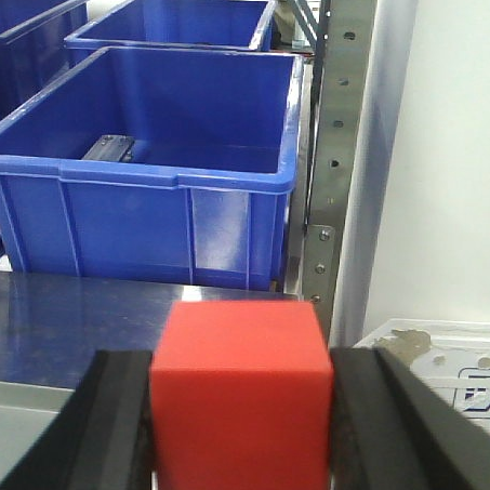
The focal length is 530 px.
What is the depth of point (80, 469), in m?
0.075
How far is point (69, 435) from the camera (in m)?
0.083
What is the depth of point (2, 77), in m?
1.002
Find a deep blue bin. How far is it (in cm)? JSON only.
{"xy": [193, 212], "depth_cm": 56.6}
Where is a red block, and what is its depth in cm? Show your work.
Position in the image: (241, 369)
Edges: (151, 409), (329, 409)
Size in pixels = 329 - 151 = 178 px
Actual size ≈ 3.1 cm
Depth = focal length × actual size / size in pixels = 530 × 3.1 / 178 = 9.2 cm
